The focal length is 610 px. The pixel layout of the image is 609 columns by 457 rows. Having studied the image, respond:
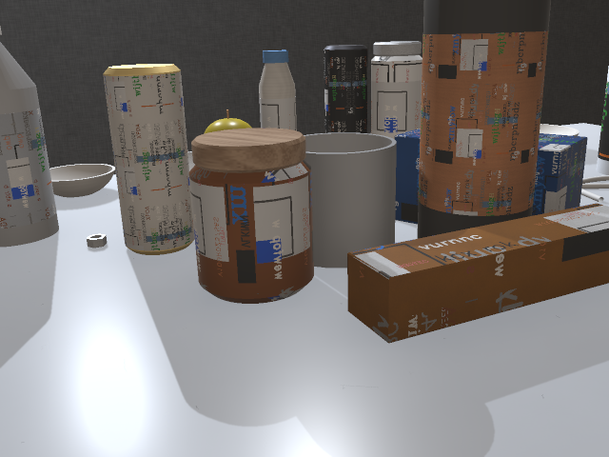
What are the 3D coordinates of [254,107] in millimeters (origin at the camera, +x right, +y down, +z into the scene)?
(-279, -676, 3427)

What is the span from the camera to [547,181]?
0.428 m

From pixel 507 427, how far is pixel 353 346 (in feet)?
0.297

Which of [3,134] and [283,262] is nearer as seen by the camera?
[283,262]

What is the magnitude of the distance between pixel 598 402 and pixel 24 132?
0.423 m

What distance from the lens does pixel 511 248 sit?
0.339 m

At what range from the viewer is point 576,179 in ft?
1.508

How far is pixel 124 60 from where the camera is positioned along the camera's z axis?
307.6 cm

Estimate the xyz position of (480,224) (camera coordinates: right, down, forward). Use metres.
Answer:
(0.111, -0.003, 0.390)

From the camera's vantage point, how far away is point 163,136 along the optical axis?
1.400 feet

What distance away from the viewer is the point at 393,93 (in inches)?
28.07

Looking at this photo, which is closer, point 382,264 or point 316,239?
point 382,264

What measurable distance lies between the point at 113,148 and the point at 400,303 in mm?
242

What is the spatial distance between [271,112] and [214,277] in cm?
39.0

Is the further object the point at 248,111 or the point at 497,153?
the point at 248,111

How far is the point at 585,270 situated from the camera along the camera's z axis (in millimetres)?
368

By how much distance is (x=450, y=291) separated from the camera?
1.068ft
